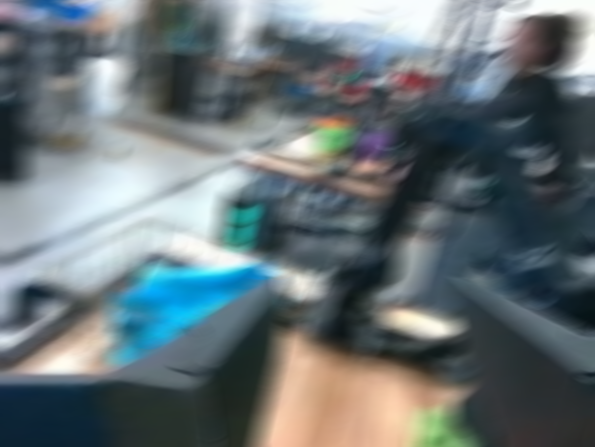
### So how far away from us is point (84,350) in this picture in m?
around 0.6 meters

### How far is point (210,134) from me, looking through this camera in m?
around 5.5 meters

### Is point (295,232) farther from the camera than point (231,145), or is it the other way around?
point (231,145)

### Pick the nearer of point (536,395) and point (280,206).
point (536,395)

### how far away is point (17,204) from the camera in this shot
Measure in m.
around 2.7 meters

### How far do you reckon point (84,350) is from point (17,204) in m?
around 2.7 meters

